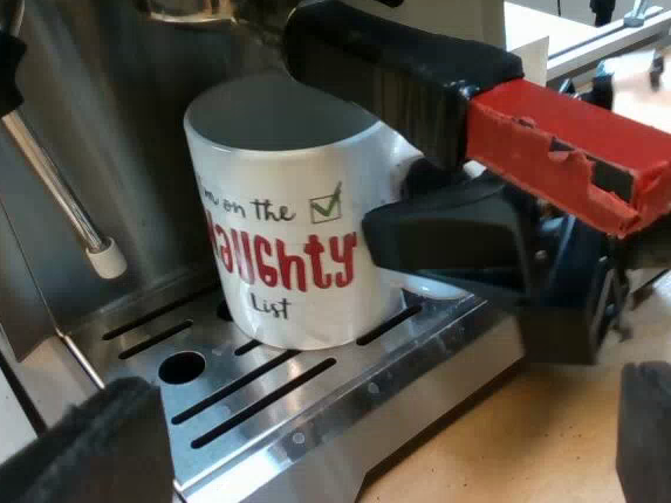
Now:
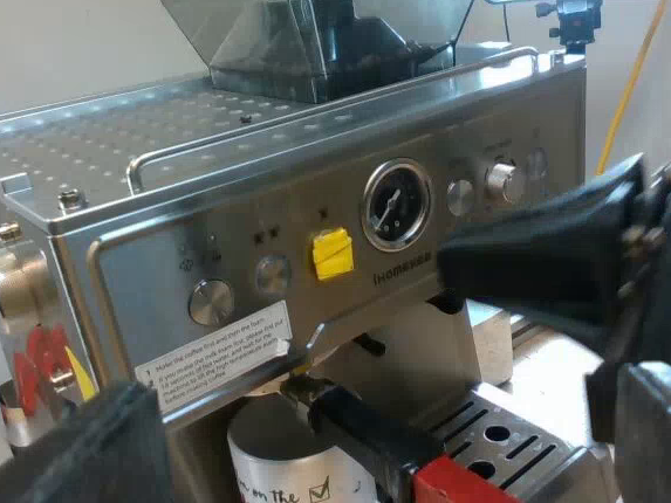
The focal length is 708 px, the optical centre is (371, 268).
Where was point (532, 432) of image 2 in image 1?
hidden
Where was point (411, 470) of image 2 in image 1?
[466, 91]
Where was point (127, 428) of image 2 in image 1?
on the gripper
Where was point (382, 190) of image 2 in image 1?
out of view
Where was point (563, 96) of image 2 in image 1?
out of view
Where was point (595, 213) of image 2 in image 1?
out of view
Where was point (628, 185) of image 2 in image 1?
out of view
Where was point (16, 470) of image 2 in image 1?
on the gripper
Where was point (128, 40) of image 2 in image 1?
out of view
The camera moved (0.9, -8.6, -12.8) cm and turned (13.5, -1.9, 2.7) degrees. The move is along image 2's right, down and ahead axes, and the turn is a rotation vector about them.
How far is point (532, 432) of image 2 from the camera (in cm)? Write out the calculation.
Match in image 1: hidden, so can't triangulate
Estimated depth ≈ 52.7 cm
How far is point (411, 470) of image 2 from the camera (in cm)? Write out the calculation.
Match in image 1: (466, 91)
Lens distortion: small
Corrected for the turn = (466, 91) rotated by (-13.5, 1.9, -2.7) degrees = (482, 256)
Shift in y = 256 - 470 = -214 px
Pixels from centre = 256 - 268 = -12 px
Depth = (focal length · move down - pixels from centre · move ahead) / shift = (708 · (-8.6) - (-12) · (-12.8)) / (-214) = (-6088.8 - 153.6) / (-214) = -6242.4 / (-214) = 29.2 cm
